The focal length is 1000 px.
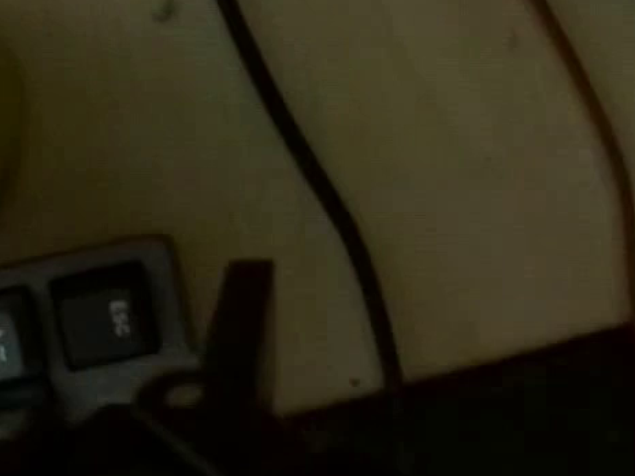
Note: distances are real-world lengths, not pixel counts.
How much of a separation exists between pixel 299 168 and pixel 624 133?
0.081 m

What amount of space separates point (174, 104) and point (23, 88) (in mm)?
34

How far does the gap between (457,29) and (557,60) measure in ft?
0.085

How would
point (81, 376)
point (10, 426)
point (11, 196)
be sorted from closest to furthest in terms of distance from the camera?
point (10, 426) → point (81, 376) → point (11, 196)

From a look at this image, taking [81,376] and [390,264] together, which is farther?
[390,264]

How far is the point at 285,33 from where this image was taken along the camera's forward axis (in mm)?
236

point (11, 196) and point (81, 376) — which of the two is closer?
point (81, 376)

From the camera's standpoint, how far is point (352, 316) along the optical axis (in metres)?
0.243

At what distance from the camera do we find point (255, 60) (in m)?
0.233

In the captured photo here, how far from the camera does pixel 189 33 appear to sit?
23.4 centimetres

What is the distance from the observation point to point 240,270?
0.497ft

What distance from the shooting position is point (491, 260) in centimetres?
24.4

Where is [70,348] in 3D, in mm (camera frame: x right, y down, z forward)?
(-50, 22, 207)

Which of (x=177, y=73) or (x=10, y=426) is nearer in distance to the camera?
(x=10, y=426)

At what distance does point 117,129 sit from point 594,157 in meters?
0.115

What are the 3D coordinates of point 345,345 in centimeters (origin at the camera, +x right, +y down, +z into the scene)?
(0.7, 2.6, 24.3)

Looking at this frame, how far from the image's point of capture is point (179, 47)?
0.769 ft

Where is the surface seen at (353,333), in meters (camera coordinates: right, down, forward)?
(0.009, 0.023, 0.243)

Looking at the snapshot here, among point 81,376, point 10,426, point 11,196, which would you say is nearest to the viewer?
point 10,426

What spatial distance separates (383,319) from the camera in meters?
0.241

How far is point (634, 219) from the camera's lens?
0.795 feet

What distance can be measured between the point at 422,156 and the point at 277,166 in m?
0.035

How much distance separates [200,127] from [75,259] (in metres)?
0.045
